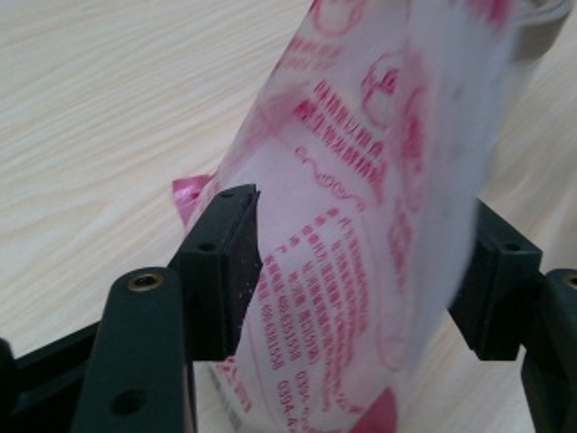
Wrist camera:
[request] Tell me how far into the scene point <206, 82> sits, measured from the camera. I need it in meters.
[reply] 0.266
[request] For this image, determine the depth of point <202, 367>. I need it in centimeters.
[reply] 15.3
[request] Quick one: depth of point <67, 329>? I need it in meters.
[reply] 0.164
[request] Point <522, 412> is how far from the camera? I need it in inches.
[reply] 5.6
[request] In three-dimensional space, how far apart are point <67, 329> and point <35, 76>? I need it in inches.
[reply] 7.4
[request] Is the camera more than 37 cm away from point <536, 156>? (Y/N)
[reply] N.
